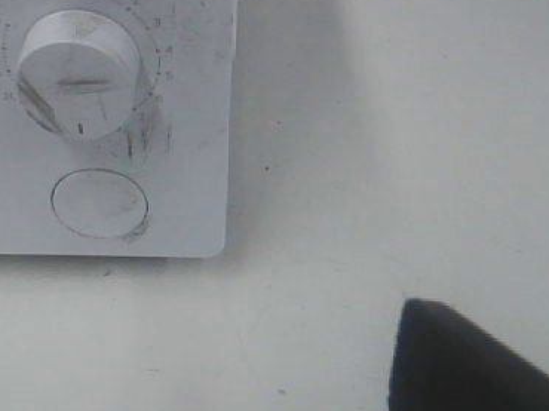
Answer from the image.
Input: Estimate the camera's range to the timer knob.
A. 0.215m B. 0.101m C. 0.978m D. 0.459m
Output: A.
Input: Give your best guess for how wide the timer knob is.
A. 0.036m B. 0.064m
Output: A.
